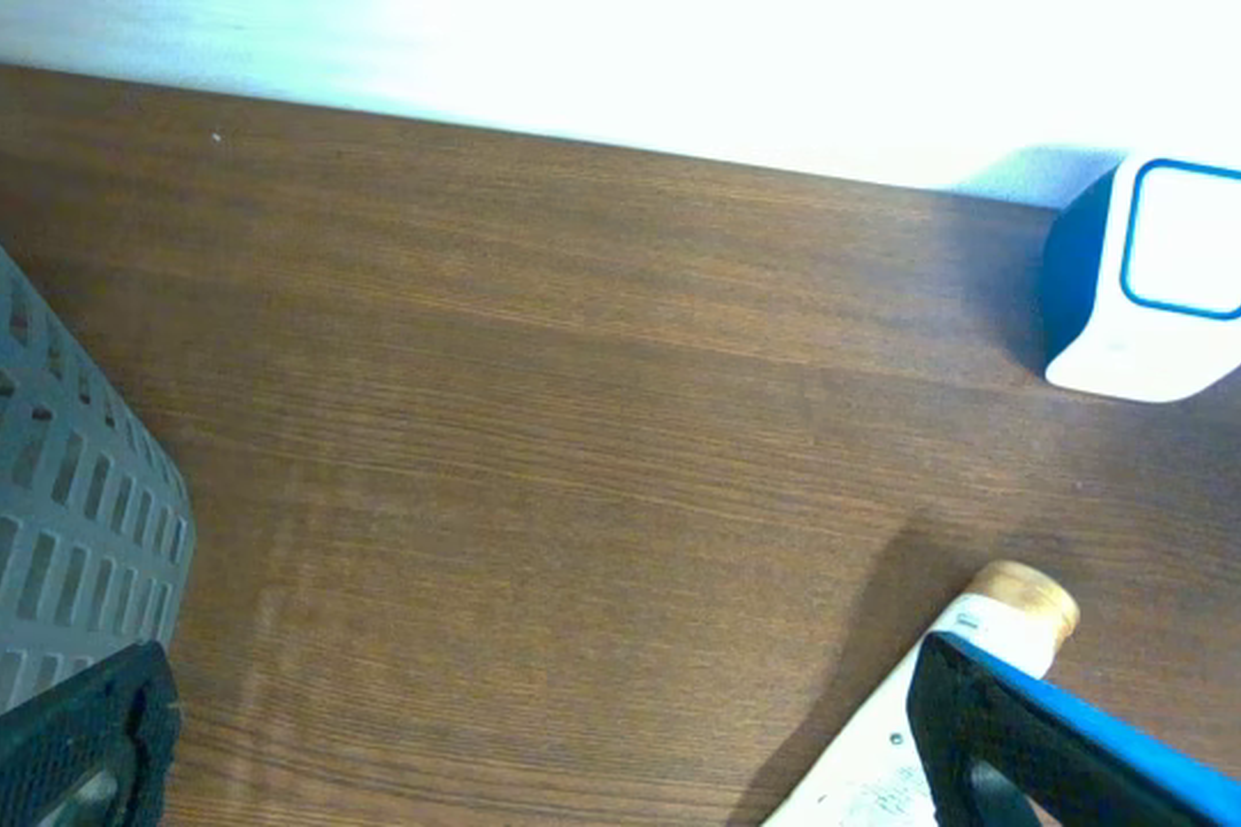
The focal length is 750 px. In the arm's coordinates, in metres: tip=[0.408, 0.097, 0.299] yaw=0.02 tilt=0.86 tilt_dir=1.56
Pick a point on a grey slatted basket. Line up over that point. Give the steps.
Grey slatted basket: at (3, 524)
Where the gripper would land: (524, 720)
Offset right in the picture: about -0.159 m
Offset up in the picture: about 0.050 m
Picture right, in the arm's axes = (cos(yaw), sin(yaw)) = (cos(0.02), sin(0.02)) = (1.000, 0.020)
Picture up, in the arm's axes = (-sin(yaw), cos(yaw)) = (-0.020, 1.000)
Move = offset right * picture right + offset up * picture up = -0.159 * (1.000, 0.020) + 0.050 * (-0.020, 1.000) = (-0.160, 0.047) m
Target = tip + move = (0.408, 0.097) + (-0.160, 0.047) = (0.248, 0.144) m
Distance to move = sqrt((-0.160)^2 + 0.047^2) = 0.167 m
Lined up before moving (within 0.02 m)? 0.167 >= 0.02, so no
